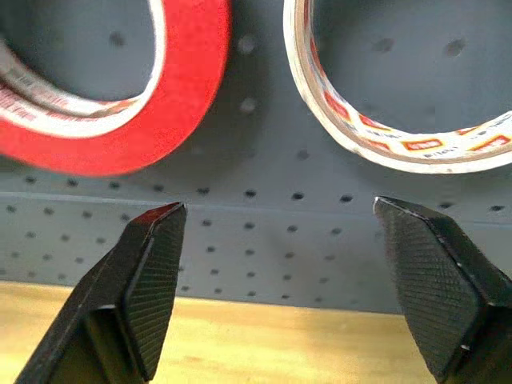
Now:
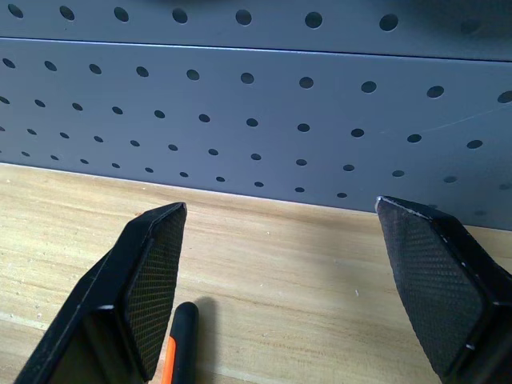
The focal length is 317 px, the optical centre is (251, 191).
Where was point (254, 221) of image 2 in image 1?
hidden
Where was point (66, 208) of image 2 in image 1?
out of view
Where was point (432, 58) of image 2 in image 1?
hidden
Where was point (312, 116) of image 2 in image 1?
hidden
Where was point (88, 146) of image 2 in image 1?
out of view
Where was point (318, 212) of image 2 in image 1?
hidden
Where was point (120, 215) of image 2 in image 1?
out of view
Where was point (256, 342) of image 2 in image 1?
out of view
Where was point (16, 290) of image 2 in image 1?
out of view
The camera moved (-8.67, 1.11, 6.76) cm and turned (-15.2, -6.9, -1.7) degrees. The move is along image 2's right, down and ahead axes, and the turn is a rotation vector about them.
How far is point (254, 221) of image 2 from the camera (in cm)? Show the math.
Same point in image 1: hidden, so can't triangulate
Depth by eye ≈ 19.7 cm
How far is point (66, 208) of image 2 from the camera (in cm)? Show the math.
Same point in image 1: out of view, so can't triangulate
Depth by eye ≈ 21.5 cm
